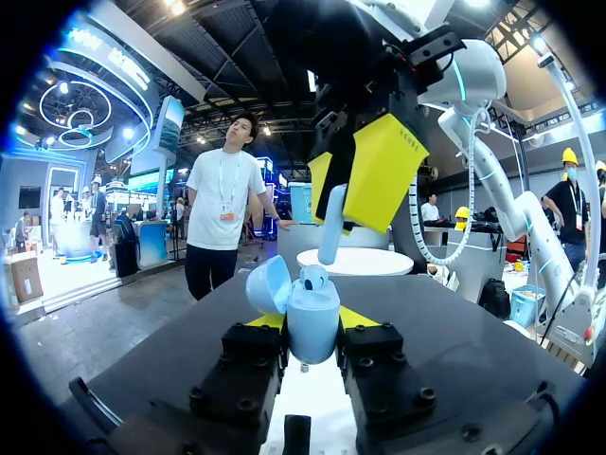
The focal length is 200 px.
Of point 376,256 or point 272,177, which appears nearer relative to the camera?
point 376,256

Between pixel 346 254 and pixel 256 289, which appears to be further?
pixel 346 254

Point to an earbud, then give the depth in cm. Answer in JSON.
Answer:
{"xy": [330, 231], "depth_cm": 7.5}

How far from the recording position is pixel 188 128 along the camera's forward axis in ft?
16.745

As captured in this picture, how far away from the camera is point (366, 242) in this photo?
139.0 cm

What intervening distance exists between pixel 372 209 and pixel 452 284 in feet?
4.609

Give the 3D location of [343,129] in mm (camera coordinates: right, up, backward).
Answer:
(17, 55, -97)

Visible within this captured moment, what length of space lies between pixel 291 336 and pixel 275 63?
532.6 cm

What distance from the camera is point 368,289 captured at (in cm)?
52.5

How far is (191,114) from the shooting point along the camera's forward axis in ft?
16.330

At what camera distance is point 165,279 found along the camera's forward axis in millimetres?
2206

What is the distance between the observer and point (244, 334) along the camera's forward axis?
7.3 cm

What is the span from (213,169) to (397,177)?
1049 mm

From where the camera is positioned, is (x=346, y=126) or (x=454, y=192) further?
(x=454, y=192)

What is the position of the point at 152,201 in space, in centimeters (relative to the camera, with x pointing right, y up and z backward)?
(-379.3, 73.1, -359.8)

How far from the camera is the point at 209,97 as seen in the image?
4689mm

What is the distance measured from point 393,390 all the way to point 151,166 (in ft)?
14.614

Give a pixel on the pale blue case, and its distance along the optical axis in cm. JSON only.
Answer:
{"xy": [315, 333], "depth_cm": 8.3}

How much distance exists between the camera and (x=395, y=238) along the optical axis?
4.402 ft
